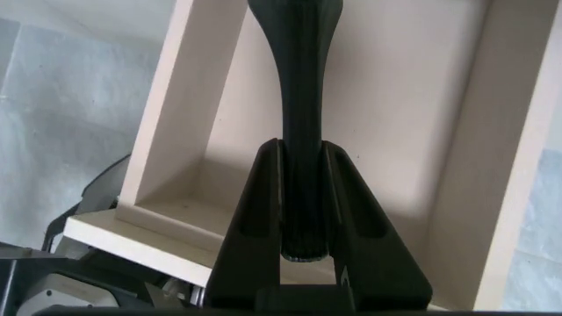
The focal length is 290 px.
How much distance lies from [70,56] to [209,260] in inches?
36.98

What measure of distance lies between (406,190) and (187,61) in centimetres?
30.1

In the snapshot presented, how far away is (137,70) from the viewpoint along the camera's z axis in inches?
32.89

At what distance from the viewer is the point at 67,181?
0.874 m

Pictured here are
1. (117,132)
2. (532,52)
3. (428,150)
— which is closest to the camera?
(532,52)

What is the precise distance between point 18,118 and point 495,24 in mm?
1205

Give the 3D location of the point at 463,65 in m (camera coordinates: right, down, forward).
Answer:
(0.230, -0.116, 0.359)

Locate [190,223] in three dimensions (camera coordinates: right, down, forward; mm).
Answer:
(-87, 64, 278)

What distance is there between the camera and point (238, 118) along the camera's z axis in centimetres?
40.6

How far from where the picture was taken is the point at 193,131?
35.3 centimetres

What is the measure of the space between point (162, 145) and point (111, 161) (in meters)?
0.682

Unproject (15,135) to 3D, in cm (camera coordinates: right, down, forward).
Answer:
(-83.1, -7.0, 89.2)

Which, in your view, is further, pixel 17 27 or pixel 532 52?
pixel 17 27

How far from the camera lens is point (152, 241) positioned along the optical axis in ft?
0.809

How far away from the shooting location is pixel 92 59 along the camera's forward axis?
33.77 inches

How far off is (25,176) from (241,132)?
2.961ft

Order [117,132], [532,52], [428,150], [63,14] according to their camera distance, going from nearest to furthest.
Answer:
1. [532,52]
2. [428,150]
3. [63,14]
4. [117,132]

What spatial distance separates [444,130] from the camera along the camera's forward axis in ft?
1.174

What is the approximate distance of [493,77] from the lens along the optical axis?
0.975 ft

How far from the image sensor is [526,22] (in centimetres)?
26.8

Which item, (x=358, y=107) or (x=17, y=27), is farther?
(x=17, y=27)

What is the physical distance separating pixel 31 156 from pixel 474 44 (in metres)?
1.160

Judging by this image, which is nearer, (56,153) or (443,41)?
(443,41)
